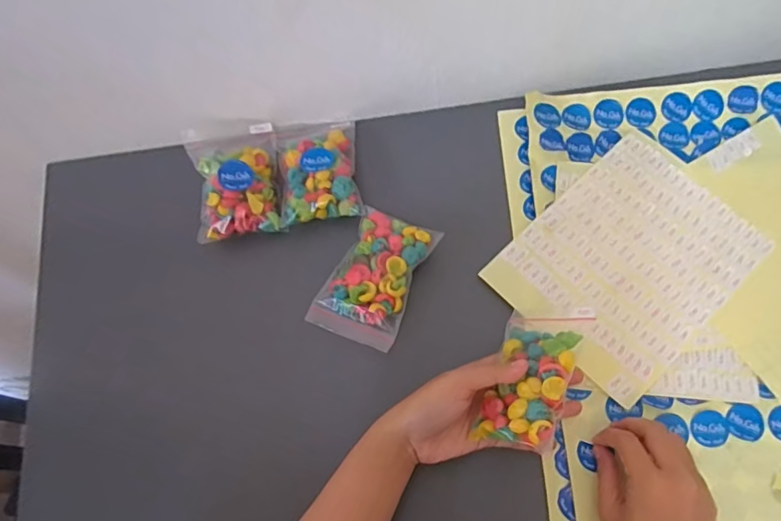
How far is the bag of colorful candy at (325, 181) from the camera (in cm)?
44.7
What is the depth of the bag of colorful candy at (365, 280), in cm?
41.6
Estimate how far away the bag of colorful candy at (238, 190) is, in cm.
43.9
